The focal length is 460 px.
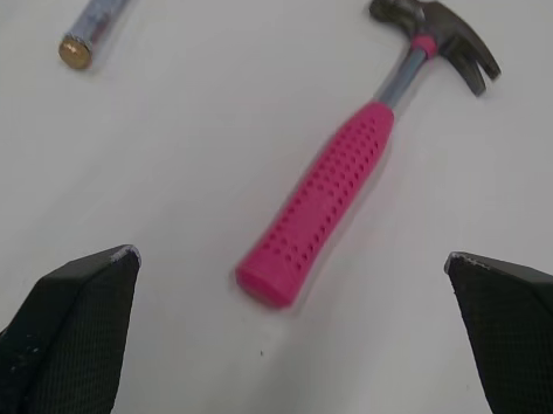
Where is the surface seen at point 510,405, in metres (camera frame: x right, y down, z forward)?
(0.040, 0.034, 0.078)

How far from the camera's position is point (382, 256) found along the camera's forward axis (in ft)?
0.595

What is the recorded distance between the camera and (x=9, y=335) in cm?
6.0

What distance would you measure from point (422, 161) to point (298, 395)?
0.114 meters

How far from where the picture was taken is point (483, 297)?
8.9cm

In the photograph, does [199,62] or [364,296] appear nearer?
[364,296]

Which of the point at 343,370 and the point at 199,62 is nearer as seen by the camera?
the point at 343,370

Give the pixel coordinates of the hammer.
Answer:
(356, 170)

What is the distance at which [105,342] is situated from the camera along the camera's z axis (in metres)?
0.079

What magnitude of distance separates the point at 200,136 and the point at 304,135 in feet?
0.147

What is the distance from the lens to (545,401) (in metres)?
0.069

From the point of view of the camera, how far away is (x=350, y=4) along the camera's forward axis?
0.243 m

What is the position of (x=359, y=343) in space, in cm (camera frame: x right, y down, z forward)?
(3.0, 5.0, 16.6)

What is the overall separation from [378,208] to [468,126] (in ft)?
0.225

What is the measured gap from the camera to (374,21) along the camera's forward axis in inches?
9.47

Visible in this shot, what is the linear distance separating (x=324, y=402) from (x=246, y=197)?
0.269 feet

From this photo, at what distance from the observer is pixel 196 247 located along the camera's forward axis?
6.73 inches

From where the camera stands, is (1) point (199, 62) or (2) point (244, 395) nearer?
(2) point (244, 395)
